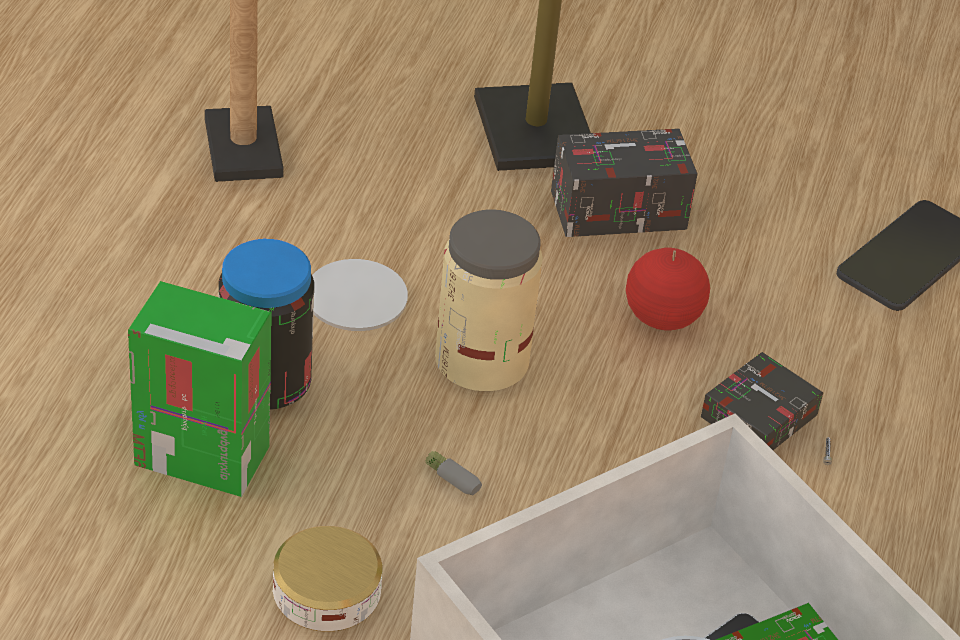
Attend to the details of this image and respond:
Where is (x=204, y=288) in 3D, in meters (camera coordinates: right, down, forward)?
(-0.249, -0.028, 1.934)

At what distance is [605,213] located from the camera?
201.3 cm

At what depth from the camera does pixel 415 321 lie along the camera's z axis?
1924 mm

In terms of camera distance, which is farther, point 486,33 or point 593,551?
point 486,33

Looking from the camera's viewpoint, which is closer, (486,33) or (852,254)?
(852,254)

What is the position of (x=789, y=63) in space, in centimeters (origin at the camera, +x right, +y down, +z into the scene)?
(32.7, -27.1, 226.0)

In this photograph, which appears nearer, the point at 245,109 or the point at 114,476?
the point at 114,476

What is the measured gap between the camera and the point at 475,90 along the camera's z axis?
216.2 centimetres

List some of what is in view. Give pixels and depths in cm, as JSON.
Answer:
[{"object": "phone", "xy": [905, 256], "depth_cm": 203.0}]

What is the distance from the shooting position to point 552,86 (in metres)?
2.173

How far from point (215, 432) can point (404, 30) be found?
681 millimetres

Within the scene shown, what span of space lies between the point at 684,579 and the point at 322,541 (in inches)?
11.55

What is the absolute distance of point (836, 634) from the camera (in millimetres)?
1663

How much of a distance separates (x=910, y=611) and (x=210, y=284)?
2.344ft

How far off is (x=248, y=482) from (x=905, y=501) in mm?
552

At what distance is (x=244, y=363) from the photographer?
1.656 meters

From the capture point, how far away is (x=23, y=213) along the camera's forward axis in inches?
78.36

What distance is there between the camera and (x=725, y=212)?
2.071 metres
